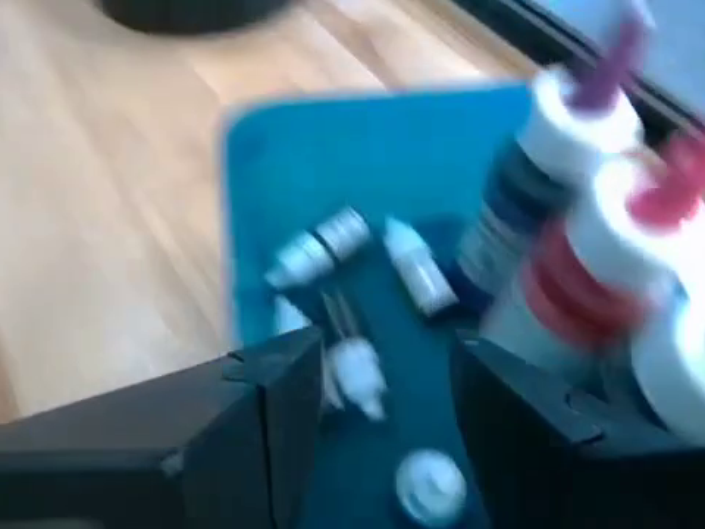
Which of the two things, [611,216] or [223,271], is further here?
[223,271]

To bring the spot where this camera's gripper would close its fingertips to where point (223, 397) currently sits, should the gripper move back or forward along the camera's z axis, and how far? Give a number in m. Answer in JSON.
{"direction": "back", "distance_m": 0.048}

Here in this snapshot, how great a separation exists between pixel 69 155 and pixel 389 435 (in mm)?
205

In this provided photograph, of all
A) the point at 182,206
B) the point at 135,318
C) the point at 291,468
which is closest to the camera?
the point at 291,468

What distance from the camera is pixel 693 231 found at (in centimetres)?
10.2

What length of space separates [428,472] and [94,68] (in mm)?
279

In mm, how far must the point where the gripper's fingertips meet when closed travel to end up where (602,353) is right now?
55

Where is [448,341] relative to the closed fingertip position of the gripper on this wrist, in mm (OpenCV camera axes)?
(29, 11, 80)

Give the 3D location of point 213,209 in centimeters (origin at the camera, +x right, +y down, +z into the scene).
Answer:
(-6.5, -2.6, 22.3)

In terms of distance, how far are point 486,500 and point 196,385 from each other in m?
0.056

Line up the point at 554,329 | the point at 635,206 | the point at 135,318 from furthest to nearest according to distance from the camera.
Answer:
the point at 135,318
the point at 554,329
the point at 635,206

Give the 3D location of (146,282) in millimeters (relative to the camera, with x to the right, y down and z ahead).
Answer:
(-87, 8, 200)

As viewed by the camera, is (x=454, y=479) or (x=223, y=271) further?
(x=223, y=271)

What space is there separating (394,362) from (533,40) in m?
0.237

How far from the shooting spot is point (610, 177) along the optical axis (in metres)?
0.111

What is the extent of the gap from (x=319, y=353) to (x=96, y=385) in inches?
4.67

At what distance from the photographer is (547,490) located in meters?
0.065

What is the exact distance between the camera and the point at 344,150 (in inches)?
7.48

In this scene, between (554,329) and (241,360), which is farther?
(554,329)

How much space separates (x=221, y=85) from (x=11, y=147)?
0.112 metres

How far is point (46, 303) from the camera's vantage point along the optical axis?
192 millimetres

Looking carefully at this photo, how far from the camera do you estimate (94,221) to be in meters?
0.216

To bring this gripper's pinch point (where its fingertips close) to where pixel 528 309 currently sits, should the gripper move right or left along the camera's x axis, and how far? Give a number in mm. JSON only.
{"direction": "right", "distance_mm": 41}

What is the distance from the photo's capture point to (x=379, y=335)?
190mm

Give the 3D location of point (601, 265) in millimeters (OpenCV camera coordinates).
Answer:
(57, 0, 110)

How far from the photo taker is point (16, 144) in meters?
0.239

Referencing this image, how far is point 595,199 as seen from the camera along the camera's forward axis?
0.111 metres
